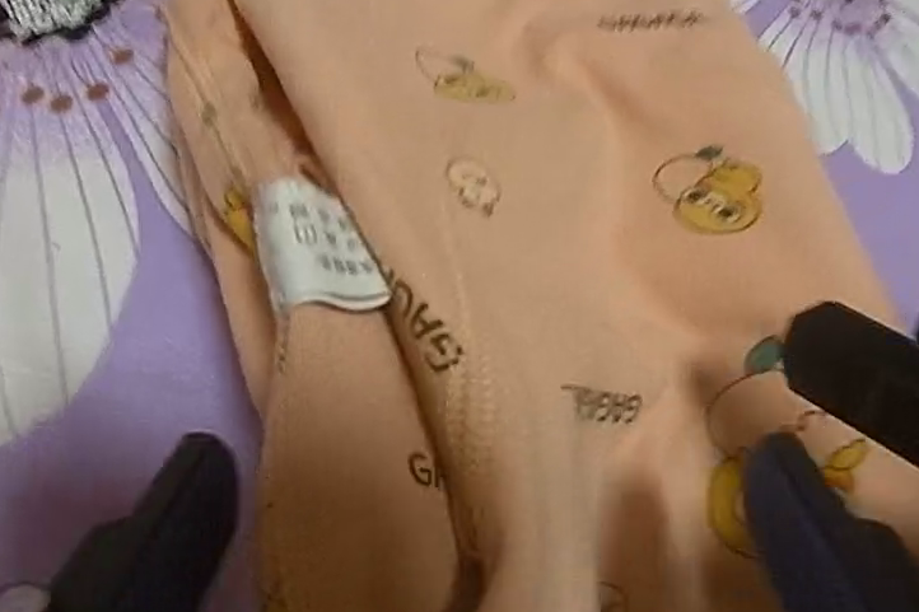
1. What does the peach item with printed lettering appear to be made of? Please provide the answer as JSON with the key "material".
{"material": "fabric"}
2. How wide does the hand have to open to take the white label near (315, 242)? (in metres) No need to be exact.
0.02
3. What's the depth of the small peach garment near (550, 325) in this frame? (in metres) No need to be exact.
0.15
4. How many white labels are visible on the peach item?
There is one white label visible on the peach item.
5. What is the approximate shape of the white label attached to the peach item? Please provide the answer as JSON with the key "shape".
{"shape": "rectangular"}
